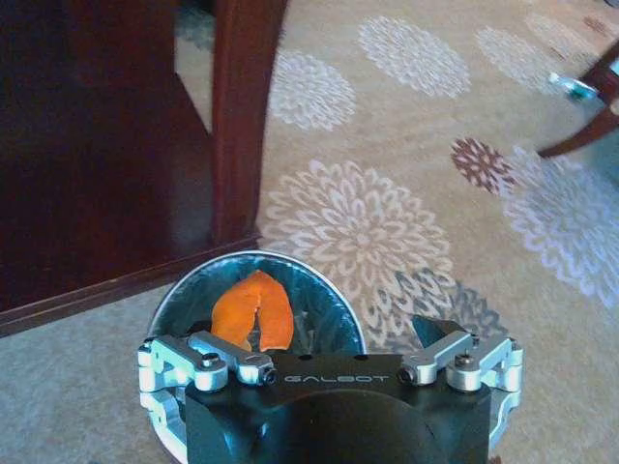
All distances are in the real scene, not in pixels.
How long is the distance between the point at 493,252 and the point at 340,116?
52.4 centimetres

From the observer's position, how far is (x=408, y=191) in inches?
37.17

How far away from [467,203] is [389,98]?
1.321 feet

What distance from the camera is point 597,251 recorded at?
3.433 feet

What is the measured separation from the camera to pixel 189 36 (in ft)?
3.338

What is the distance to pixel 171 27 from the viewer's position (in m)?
0.714

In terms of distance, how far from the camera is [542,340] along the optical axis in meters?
0.819

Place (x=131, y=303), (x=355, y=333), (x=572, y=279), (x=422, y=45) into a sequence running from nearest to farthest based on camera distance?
(x=355, y=333) < (x=131, y=303) < (x=572, y=279) < (x=422, y=45)

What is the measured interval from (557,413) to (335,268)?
52.0 centimetres

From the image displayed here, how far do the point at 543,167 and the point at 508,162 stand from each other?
14.5 centimetres

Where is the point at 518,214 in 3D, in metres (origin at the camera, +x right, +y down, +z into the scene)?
(0.584, -0.057, 1.030)

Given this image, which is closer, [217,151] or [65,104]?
[217,151]

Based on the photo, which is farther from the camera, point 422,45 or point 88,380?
point 422,45

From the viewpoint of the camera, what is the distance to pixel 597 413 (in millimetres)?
768

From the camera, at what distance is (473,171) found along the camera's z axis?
107.1 centimetres

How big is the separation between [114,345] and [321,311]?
1.111 ft

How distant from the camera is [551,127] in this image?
1.361m

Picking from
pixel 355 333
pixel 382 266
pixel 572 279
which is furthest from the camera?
pixel 572 279

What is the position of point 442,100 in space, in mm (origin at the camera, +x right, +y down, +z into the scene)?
(447, -441, 1228)

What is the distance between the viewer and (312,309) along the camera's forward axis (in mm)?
462

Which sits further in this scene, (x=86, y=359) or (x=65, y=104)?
(x=65, y=104)

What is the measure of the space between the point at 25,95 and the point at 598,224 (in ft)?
4.781

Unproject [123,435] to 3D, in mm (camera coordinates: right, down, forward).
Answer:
(-250, 276, 515)
